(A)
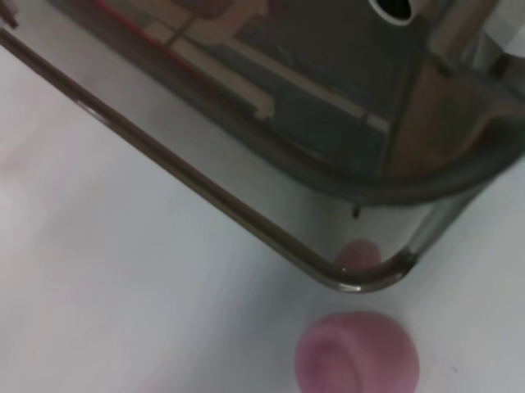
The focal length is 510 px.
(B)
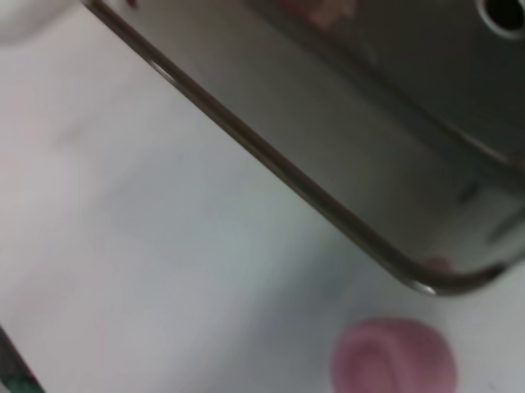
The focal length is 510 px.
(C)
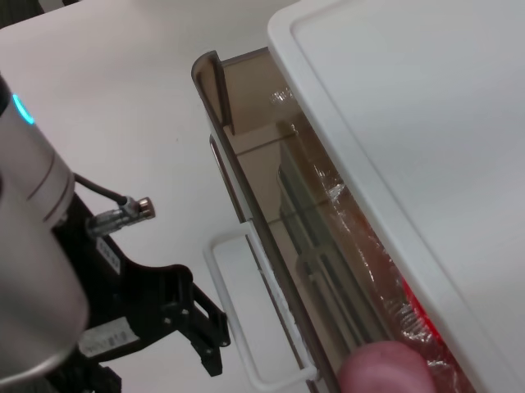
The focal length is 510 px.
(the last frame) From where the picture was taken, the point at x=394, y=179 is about 264 mm away.
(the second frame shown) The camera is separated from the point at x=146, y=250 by 354 mm.
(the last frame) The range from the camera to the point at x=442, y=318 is 231 mm.
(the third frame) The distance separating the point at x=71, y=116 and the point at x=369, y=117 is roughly 464 mm.
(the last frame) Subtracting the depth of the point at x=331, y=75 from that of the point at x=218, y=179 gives 296 mm.
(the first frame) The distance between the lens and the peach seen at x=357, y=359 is 300 mm.
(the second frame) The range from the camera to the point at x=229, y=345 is 332 mm.
